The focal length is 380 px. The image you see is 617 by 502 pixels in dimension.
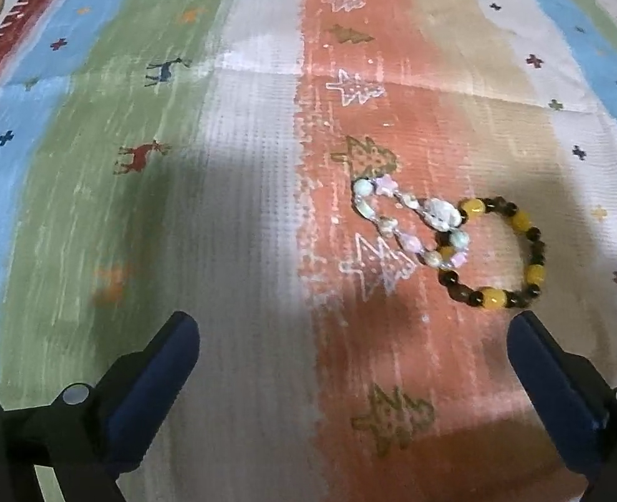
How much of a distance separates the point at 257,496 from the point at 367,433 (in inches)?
2.42

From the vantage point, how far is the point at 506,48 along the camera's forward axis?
309 millimetres

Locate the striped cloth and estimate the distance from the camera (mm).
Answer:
(159,186), 213 mm

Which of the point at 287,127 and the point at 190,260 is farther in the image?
the point at 287,127

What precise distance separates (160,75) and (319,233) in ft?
0.562

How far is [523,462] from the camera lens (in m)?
0.164

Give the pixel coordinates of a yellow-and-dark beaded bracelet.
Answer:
(496, 255)

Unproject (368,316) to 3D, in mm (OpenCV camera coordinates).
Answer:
(30, 34, 194)

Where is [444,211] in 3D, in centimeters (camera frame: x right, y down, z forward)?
(7.6, -2.1, 20.4)

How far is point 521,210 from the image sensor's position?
0.750ft

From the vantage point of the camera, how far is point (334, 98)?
0.830 feet

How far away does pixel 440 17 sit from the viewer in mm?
317

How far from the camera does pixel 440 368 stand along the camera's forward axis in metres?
0.185

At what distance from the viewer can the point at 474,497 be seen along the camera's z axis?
6.16 inches

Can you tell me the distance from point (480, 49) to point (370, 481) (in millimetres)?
359

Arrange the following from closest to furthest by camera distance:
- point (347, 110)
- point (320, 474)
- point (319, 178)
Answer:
point (320, 474), point (319, 178), point (347, 110)

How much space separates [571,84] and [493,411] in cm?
32.8

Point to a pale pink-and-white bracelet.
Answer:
[408,217]

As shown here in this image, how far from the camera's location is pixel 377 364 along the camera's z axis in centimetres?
18.4

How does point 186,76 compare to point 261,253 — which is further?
point 186,76
